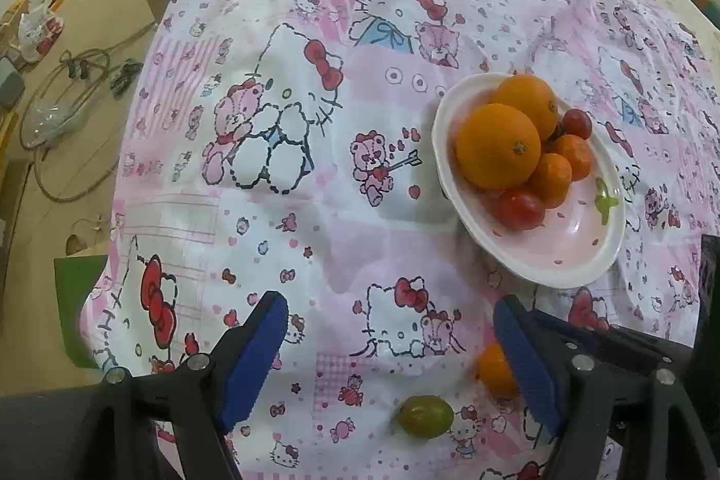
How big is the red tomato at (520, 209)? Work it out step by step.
Actual span ≈ 3.1 cm
Opposite edges: (516, 230), (525, 188)
Span in pixels = √((525 - 516)² + (230 - 188)²) = 43 px
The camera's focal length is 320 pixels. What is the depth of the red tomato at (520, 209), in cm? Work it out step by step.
Distance = focal length × actual span / span in pixels = 320 × 3.1 / 43 = 23.1 cm
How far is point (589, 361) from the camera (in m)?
0.067
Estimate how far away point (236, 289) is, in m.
0.164
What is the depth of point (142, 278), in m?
0.166
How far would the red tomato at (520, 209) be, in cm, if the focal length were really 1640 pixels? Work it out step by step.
Distance = focal length × actual span / span in pixels = 1640 × 3.1 / 43 = 118.2 cm
